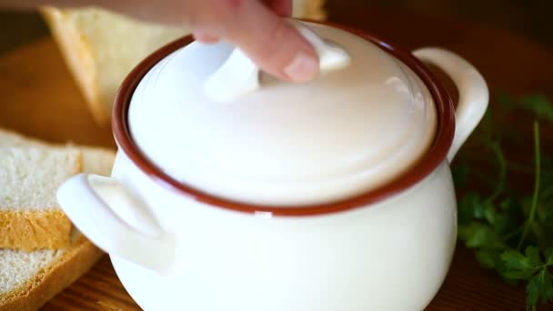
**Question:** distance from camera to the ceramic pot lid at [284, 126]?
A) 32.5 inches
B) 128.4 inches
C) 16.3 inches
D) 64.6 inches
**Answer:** C

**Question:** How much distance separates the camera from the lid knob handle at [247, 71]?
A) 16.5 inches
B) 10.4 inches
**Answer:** A

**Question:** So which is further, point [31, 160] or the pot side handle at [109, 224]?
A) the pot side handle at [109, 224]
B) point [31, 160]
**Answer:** B

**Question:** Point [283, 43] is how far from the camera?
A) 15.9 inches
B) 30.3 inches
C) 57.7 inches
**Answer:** A

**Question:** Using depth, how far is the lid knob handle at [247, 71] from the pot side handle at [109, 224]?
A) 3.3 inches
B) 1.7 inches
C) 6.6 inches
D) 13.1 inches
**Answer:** A

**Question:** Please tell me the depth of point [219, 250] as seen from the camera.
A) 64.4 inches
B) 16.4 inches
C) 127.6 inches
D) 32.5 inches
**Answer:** B

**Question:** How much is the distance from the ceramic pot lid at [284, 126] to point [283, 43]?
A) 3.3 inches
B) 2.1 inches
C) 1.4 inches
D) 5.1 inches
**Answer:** C

